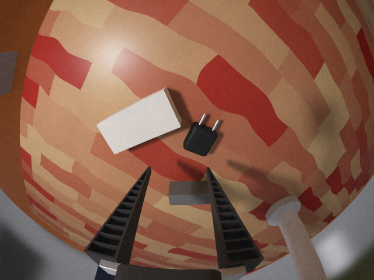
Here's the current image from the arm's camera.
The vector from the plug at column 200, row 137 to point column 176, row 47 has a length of 12 cm.
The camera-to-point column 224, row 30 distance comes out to 15 cm.
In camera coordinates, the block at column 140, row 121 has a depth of 18 cm.
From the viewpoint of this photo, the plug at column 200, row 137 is 19 cm away.
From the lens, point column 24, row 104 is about 18 cm away.
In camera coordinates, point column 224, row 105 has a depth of 19 cm.
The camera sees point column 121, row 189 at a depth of 26 cm.
